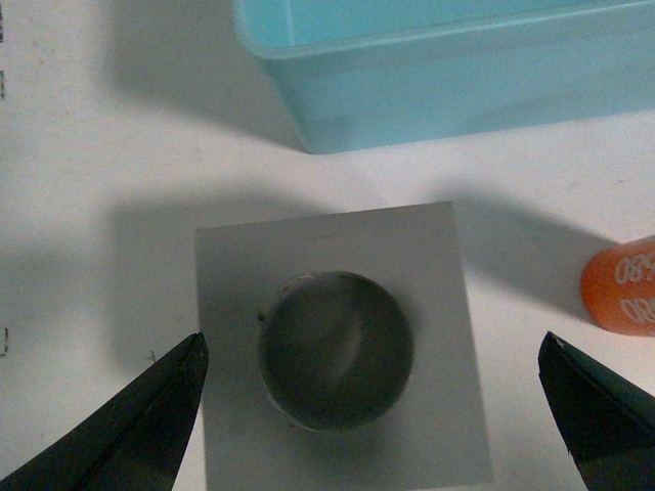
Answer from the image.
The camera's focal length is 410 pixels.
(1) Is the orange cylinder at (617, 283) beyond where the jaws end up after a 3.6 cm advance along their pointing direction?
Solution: yes
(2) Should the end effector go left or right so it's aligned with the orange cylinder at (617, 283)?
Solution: right
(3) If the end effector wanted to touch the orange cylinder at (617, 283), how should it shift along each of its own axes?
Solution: right by 117 mm / down by 31 mm / forward by 68 mm
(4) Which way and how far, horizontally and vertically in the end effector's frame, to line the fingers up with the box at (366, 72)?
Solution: right by 5 mm / up by 53 mm
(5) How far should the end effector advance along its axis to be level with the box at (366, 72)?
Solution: about 72 mm
